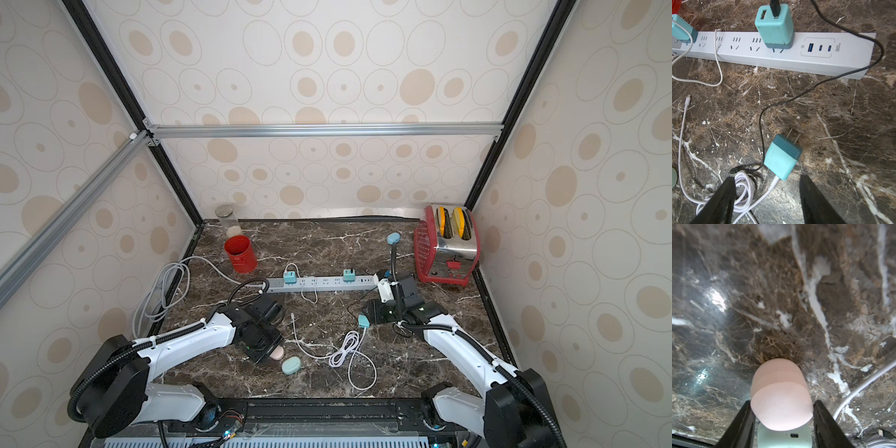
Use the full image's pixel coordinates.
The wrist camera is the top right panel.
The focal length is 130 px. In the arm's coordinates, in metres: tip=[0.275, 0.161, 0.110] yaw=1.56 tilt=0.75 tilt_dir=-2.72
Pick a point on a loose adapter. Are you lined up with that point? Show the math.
Loose adapter: at (784, 155)
Going straight down, the gripper lands at: (788, 165)
Error right in the image ≈ -0.005 m
Error up in the image ≈ 0.011 m
Image right, in the arm's axes = (cos(yaw), sin(yaw)) = (cos(1.56), sin(1.56)) = (0.011, 1.000)
Image up, in the arm's axes = (-sin(yaw), cos(yaw)) = (-1.000, 0.011)
Move = error right × image right + error up × image up = -0.005 × (0.011, 1.000) + 0.011 × (-1.000, 0.011) = (-0.011, -0.005) m
Goal = tip + move = (0.275, 0.161) + (-0.011, -0.005) = (0.264, 0.156) m
Length of the move = √((-0.011)² + (-0.005)²) = 0.012 m
Lined up (within 0.02 m)? 0.012 < 0.02, so yes
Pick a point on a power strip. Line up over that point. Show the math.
Power strip: at (782, 58)
Going straight down, the gripper lands at: (788, 165)
Error right in the image ≈ -0.004 m
Error up in the image ≈ 0.140 m
Image right, in the arm's axes = (cos(yaw), sin(yaw)) = (cos(1.56), sin(1.56)) = (0.011, 1.000)
Image up, in the arm's axes = (-sin(yaw), cos(yaw)) = (-1.000, 0.011)
Move = error right × image right + error up × image up = -0.004 × (0.011, 1.000) + 0.140 × (-1.000, 0.011) = (-0.140, -0.002) m
Goal = tip + move = (0.275, 0.161) + (-0.140, -0.002) = (0.135, 0.159) m
Length of the move = √((-0.140)² + (-0.002)²) = 0.140 m
Already lined up (within 0.02 m)? 0.140 ≥ 0.02, so no
